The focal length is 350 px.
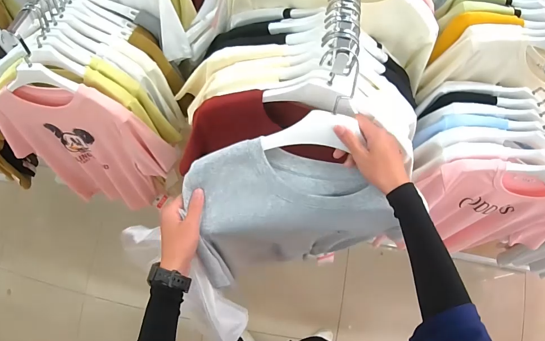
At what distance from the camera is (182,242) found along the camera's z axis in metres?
0.462

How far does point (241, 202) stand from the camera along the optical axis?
0.502m

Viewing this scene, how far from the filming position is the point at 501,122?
1.975 ft

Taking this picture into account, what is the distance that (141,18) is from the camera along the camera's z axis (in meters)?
0.678

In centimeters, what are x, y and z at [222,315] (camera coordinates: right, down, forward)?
(-8.9, 25.0, 55.9)

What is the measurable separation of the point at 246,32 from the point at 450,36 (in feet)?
1.384

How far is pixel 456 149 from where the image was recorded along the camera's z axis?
628 mm

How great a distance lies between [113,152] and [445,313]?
0.723 meters

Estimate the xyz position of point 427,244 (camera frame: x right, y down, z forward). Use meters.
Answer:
(0.193, 0.085, 0.389)

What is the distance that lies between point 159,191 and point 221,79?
491mm

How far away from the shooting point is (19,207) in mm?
1458

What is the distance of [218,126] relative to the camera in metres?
0.600

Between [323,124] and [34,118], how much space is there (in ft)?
2.145

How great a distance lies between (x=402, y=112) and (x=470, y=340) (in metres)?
0.445

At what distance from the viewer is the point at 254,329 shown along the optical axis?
140.1cm

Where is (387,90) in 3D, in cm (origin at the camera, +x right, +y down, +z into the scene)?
(22.0, -16.2, 63.7)

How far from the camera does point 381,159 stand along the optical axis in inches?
17.29
